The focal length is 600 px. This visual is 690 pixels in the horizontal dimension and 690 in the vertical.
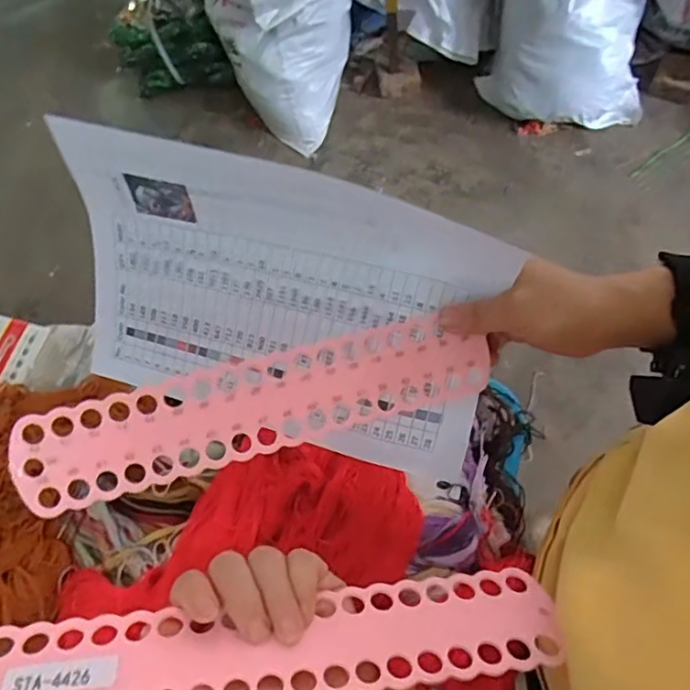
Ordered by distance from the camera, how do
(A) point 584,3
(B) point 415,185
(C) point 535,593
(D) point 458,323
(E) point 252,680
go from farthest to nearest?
1. (B) point 415,185
2. (A) point 584,3
3. (D) point 458,323
4. (C) point 535,593
5. (E) point 252,680

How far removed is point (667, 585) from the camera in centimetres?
25.1

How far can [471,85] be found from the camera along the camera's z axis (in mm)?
2226

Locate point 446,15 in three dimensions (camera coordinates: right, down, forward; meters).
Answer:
(0.373, -1.216, 2.230)

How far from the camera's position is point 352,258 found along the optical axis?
0.41 m

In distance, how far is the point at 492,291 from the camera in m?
0.40

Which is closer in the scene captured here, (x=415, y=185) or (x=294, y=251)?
(x=294, y=251)

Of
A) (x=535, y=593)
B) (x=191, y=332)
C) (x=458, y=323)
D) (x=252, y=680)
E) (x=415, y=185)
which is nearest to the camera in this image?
(x=252, y=680)

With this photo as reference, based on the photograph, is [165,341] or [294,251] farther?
[165,341]

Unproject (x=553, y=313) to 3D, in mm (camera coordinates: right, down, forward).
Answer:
(130, -20, 378)

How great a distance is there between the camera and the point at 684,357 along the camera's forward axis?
0.36m

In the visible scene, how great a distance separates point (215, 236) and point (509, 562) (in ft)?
1.15

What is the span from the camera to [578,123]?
1975 mm

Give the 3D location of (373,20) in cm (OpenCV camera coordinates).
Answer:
(10.7, -120.3, 224.3)

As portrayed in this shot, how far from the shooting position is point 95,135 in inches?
14.64

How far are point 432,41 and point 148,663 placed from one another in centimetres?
234.4

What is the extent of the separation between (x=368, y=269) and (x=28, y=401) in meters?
0.35

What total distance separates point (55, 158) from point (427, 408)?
196.9cm

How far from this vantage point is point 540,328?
38.3 centimetres

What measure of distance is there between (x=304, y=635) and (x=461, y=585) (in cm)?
9.5

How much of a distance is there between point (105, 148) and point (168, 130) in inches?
90.92

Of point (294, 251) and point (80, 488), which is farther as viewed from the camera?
point (294, 251)

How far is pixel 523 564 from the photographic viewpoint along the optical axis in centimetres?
50.1
